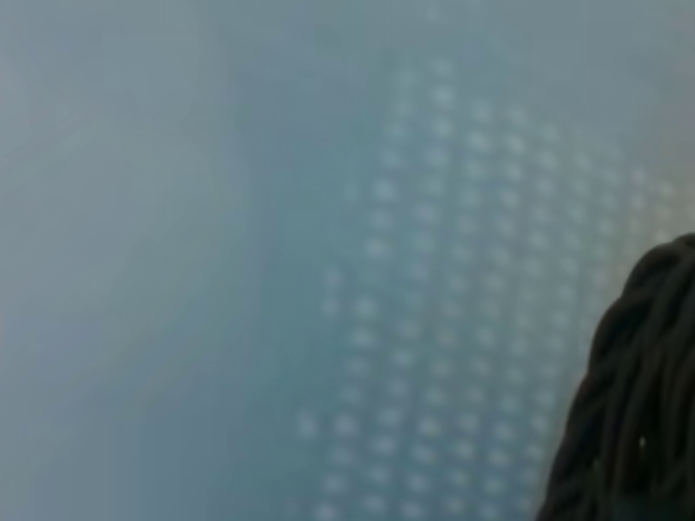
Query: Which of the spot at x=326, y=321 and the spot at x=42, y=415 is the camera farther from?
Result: the spot at x=326, y=321
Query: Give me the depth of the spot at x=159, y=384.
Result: 17.1 cm
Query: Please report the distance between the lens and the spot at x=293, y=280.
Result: 18.4 cm
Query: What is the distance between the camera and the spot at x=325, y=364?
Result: 18.9 cm
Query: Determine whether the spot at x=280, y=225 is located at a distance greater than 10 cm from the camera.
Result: yes
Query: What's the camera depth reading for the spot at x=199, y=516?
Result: 17.7 cm
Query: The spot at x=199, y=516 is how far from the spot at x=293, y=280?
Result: 5.2 cm
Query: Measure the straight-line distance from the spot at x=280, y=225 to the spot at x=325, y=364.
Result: 3.3 cm
